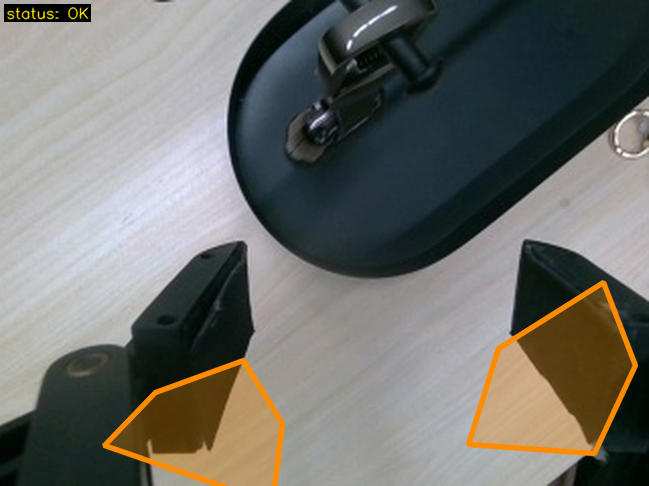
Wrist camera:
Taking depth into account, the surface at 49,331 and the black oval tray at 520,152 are 29.0 cm apart.
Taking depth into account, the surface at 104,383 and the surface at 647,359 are 8.0 cm apart.
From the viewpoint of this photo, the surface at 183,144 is 24.5 cm away.
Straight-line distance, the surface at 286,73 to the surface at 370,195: 8.2 cm.
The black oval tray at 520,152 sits 25.9 cm from the camera.
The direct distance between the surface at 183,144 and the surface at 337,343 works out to 14.4 cm.
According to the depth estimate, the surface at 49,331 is 25.1 cm from the camera.
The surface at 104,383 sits 6.2 cm from the camera.
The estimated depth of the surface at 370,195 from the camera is 25.6 cm.
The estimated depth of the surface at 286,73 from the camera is 24.3 cm.
